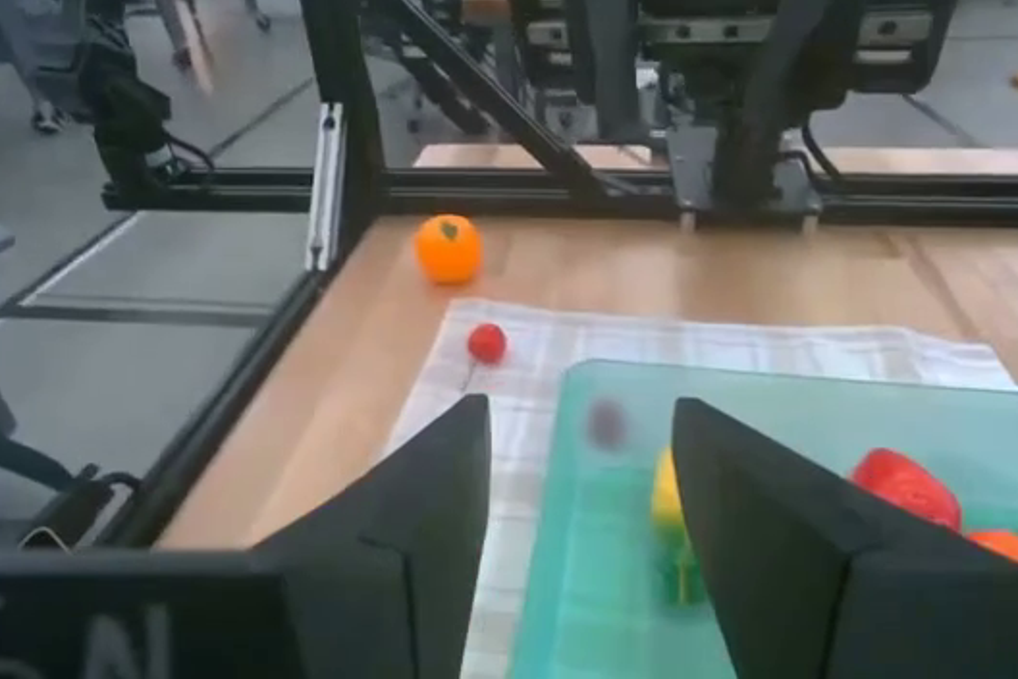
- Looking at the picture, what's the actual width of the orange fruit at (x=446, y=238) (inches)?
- about 2.0 inches
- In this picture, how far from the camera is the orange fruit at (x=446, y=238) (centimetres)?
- about 47.7 centimetres
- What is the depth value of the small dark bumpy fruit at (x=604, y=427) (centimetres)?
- about 32.2 centimetres
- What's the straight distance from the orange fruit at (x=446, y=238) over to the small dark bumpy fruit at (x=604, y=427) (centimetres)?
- about 22.0 centimetres
